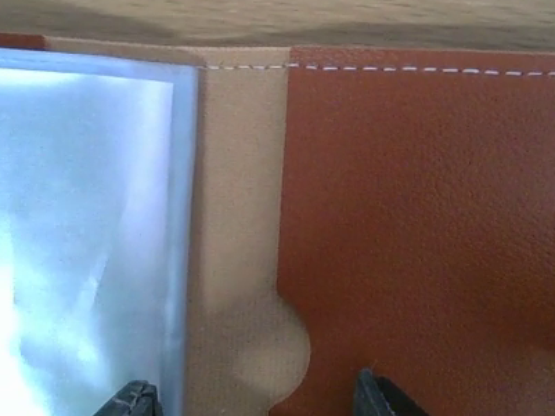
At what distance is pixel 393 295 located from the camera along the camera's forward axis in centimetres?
9.2

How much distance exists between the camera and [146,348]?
96mm

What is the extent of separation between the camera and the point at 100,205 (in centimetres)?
9.4

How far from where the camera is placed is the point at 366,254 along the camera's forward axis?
0.092 m

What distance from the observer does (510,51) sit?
0.304ft

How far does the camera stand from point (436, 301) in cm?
9.1

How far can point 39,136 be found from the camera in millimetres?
93

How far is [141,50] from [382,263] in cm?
5.8

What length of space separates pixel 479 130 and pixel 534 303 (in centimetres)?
3.0

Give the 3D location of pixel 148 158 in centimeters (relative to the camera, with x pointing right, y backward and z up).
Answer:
(-2.2, -9.3, 0.9)

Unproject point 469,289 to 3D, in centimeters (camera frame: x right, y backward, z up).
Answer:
(3.2, -9.1, -1.4)

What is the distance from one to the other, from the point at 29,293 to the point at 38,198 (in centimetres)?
1.8

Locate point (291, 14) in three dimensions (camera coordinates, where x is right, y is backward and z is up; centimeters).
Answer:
(0.2, -9.6, 3.4)

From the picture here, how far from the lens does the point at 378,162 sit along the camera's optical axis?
0.090 meters

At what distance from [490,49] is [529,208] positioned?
0.028 meters

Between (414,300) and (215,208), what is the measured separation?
3.7 cm

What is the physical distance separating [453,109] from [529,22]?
0.021 meters

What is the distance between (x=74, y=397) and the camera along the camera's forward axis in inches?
3.82
